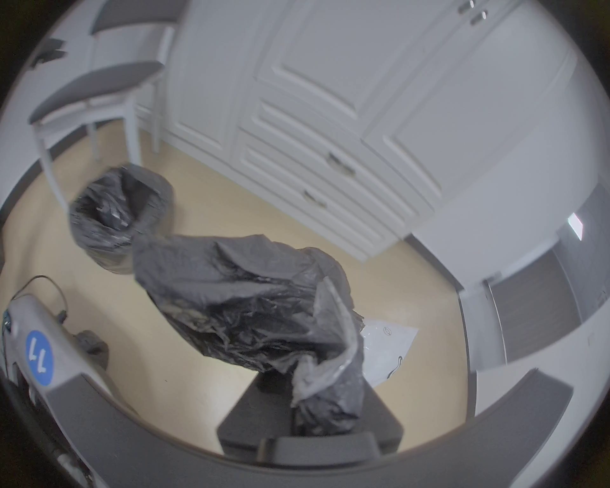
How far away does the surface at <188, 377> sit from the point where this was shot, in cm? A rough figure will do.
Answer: The depth is 30 cm.
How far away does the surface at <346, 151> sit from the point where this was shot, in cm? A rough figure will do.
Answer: The depth is 47 cm.
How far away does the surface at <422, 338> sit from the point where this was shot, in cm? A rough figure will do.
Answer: The depth is 79 cm.
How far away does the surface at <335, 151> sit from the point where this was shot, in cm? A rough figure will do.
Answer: The depth is 48 cm.
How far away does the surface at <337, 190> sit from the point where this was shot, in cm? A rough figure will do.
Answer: The depth is 59 cm.
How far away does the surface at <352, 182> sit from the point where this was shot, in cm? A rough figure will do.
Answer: The depth is 54 cm.
